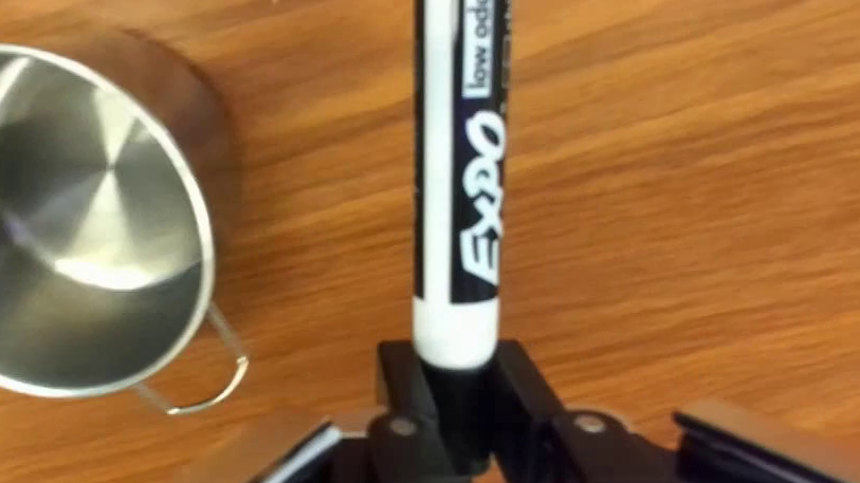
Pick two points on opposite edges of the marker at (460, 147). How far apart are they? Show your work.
True span ~ 1.6 cm
Opposite edges: (416, 147), (506, 147)
Span in the image = 506 - 416 = 90 px
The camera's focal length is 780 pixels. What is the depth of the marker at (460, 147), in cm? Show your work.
Depth = focal length * true span / span in the image = 780 * 1.6 / 90 = 13.9 cm
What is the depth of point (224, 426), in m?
0.30
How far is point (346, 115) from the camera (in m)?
0.25
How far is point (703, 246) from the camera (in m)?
0.26
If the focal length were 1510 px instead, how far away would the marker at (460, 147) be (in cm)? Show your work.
Depth = focal length * true span / span in the image = 1510 * 1.6 / 90 = 26.8 cm
